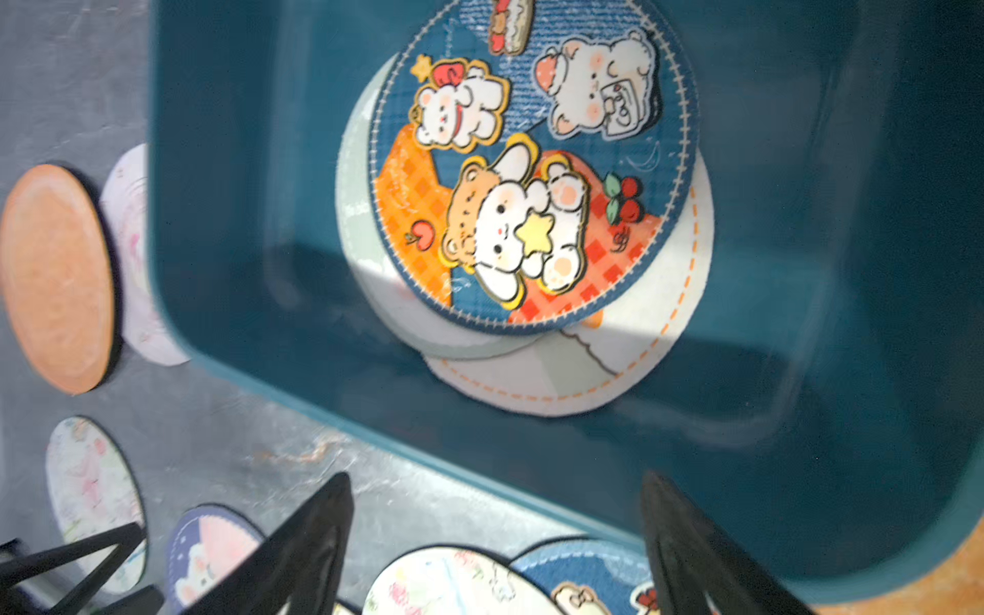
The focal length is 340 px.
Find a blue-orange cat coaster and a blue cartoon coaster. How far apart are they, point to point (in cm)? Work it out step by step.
Blue-orange cat coaster: pixel (534, 133), depth: about 17.7 cm
Blue cartoon coaster: pixel (596, 577), depth: about 19.7 cm
Offset across the image: about 23.1 cm
Depth offset = 19.7 - 17.7 = 2.0 cm
Distance = sqrt(offset across the image^2 + depth offset^2) = sqrt(23.1^2 + 2.0^2) = 23.2 cm
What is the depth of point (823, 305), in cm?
15.0
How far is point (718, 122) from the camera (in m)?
0.157
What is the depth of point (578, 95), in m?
0.170
